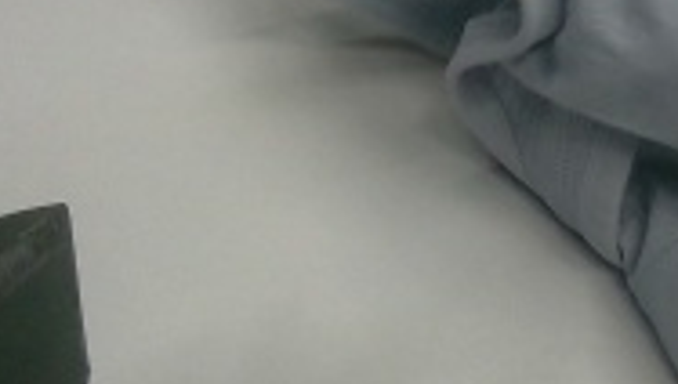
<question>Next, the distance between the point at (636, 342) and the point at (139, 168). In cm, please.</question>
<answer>roughly 17.2 cm</answer>
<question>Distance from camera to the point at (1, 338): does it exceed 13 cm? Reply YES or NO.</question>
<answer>NO.</answer>
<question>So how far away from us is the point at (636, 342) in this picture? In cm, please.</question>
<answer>Roughly 24.5 cm.</answer>
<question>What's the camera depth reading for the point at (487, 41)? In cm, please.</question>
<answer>The camera is 24.2 cm from the point at (487, 41).</answer>
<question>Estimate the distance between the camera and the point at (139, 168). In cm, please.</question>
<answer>26.8 cm, roughly.</answer>
